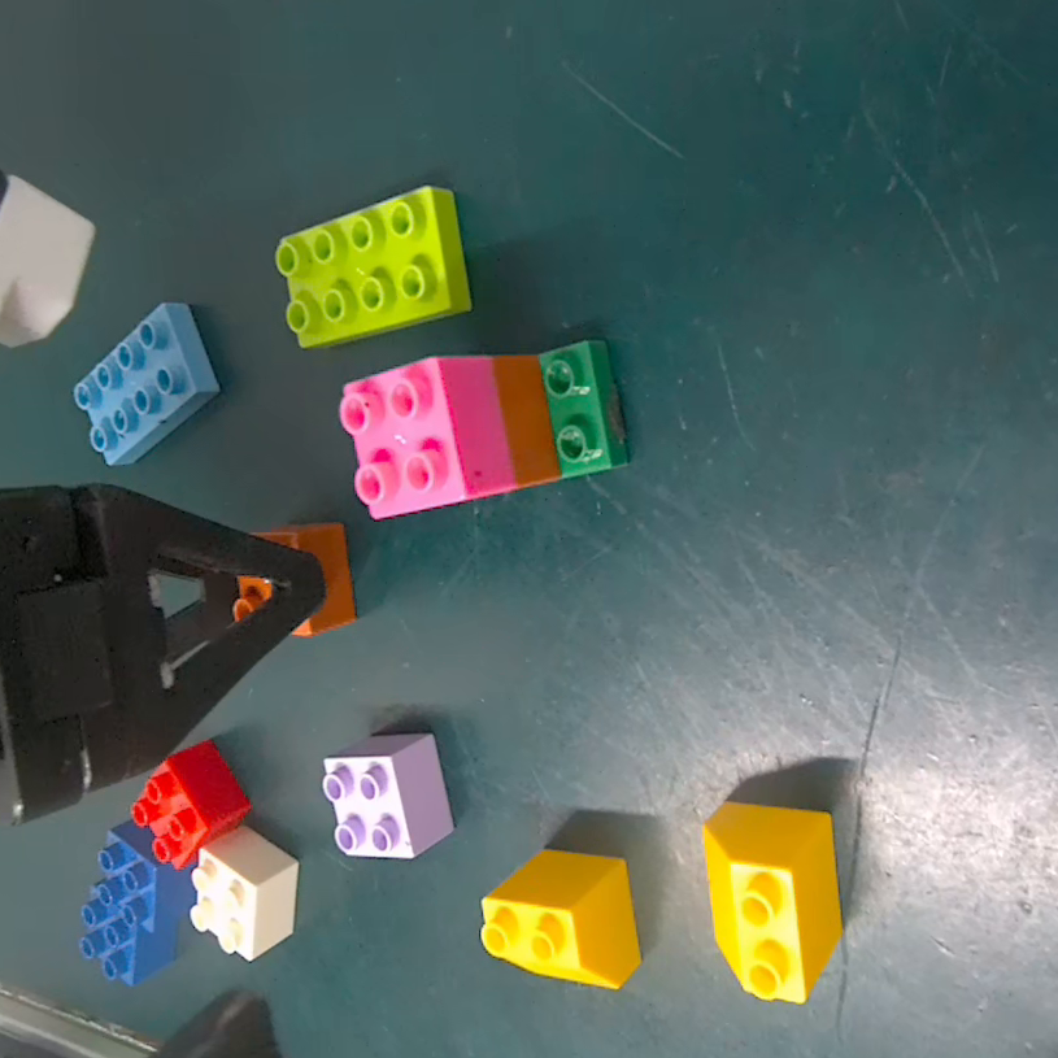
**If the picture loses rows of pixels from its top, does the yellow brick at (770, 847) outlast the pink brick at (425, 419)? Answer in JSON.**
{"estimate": "yes"}

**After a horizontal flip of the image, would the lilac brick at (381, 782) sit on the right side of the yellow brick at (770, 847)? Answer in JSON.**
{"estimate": "yes"}

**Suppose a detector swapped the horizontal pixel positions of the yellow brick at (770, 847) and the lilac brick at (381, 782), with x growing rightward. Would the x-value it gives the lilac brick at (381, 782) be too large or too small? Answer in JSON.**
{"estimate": "too large"}

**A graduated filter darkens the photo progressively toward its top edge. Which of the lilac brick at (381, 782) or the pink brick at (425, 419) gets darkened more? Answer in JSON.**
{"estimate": "the pink brick"}

